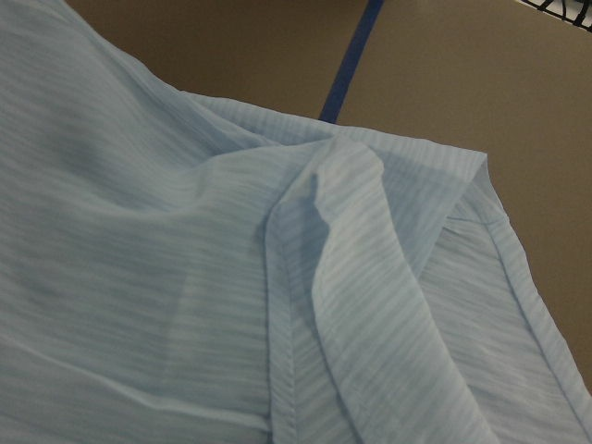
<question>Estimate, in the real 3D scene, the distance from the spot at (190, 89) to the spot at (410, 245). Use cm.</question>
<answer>14.4 centimeters or so.</answer>
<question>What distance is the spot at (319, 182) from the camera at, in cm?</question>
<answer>Maybe 20.1 centimeters.</answer>
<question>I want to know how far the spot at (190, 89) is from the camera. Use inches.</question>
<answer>Approximately 9.2 inches.</answer>
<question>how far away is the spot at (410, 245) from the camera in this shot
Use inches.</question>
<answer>Depth: 8.6 inches.</answer>
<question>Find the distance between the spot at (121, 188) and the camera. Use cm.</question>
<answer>That's 19.4 centimeters.</answer>
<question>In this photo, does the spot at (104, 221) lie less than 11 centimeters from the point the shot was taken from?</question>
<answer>no</answer>
